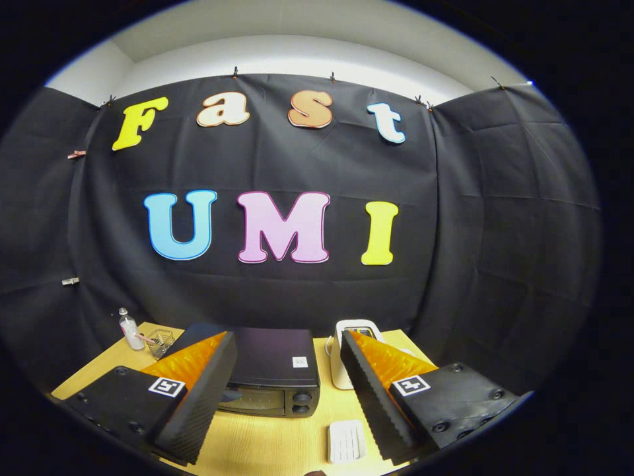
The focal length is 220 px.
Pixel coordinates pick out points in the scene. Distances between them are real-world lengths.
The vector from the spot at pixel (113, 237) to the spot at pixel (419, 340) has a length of 1.690 m.
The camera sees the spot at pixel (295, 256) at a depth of 0.832 m.
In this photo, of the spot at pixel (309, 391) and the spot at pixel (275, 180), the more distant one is the spot at pixel (275, 180).
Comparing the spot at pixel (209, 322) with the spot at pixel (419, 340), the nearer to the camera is the spot at pixel (209, 322).
